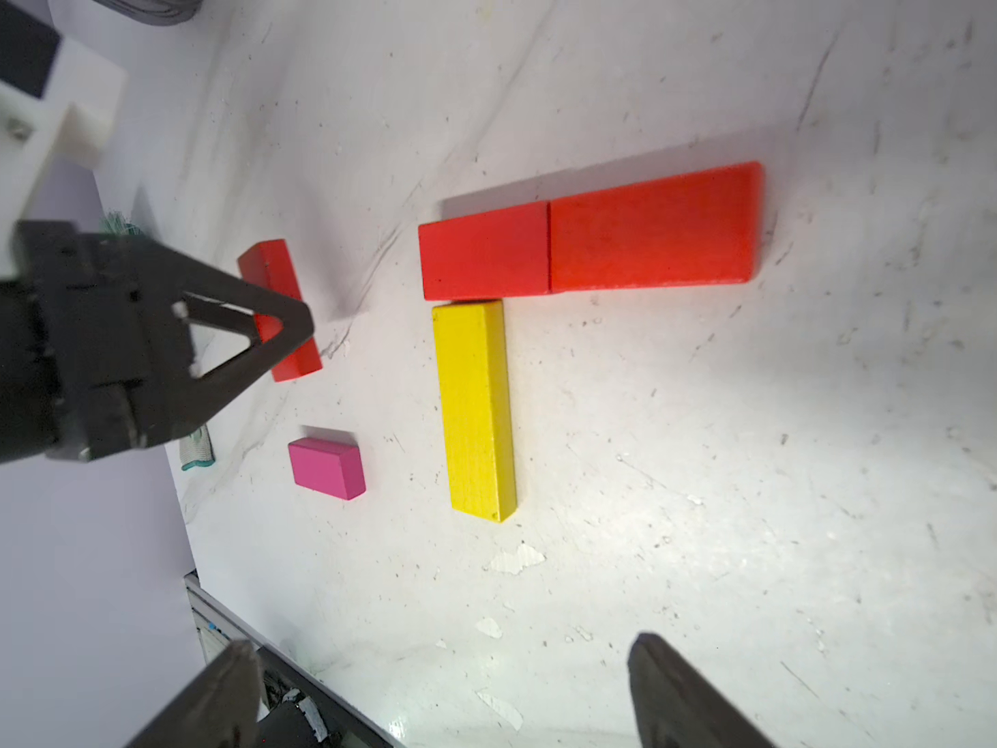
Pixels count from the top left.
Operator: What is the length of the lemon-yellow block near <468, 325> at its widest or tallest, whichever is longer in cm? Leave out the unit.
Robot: 8.9
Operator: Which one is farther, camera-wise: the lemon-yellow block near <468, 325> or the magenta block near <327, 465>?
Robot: magenta block
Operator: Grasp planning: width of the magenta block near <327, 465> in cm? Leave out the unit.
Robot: 3.2
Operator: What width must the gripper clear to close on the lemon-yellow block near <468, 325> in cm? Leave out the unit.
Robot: 3.0
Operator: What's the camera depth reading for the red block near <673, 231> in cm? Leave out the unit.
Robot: 13.2
